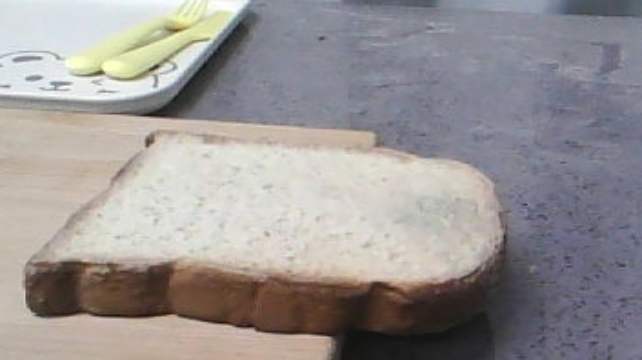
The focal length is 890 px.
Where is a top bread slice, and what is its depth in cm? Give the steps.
Location: (222, 230)
Opposite edges: (69, 220), (503, 252)
Apparent size = sqrt((503 - 69)^2 + (252 - 220)^2) = 435 px
True size: about 13.8 cm
Distance from the camera = focal length * true size / apparent size = 890 * 13.8 / 435 = 28.2 cm
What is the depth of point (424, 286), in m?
0.26
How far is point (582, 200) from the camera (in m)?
0.40
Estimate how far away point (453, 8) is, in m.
0.76
